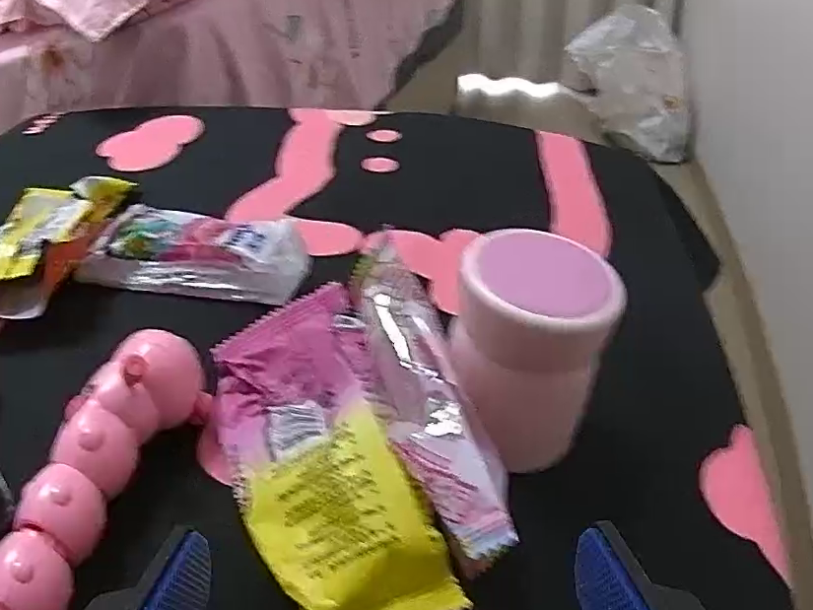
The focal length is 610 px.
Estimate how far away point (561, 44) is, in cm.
188.1
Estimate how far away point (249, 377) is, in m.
0.22
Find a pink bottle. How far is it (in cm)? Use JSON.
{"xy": [529, 338], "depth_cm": 16.7}
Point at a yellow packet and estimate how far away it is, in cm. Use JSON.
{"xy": [352, 535], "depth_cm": 16.2}
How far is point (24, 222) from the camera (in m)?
0.27
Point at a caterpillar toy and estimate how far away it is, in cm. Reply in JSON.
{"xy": [66, 486], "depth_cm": 15.7}
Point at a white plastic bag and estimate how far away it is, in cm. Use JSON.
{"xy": [638, 82], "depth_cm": 144.7}
